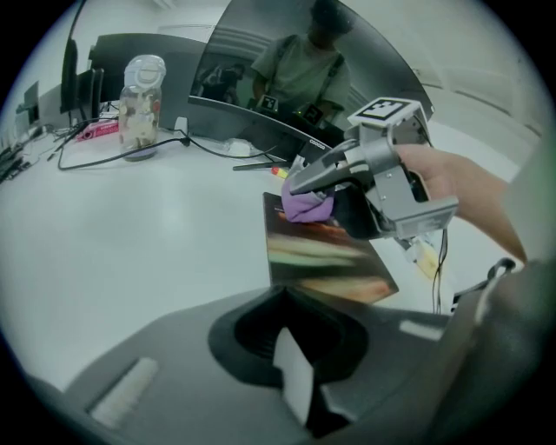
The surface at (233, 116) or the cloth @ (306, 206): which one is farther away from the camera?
The surface at (233, 116)
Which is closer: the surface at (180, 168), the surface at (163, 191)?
The surface at (163, 191)
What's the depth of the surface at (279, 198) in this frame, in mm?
Approximately 233 millimeters
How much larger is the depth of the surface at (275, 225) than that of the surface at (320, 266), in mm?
Approximately 25 millimeters
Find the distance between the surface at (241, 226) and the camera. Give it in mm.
Approximately 154 millimeters
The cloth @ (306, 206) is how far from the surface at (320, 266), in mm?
Approximately 81 millimeters
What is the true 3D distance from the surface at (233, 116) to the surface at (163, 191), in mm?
Approximately 294 millimeters
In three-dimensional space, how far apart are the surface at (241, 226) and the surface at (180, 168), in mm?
Approximately 169 millimeters
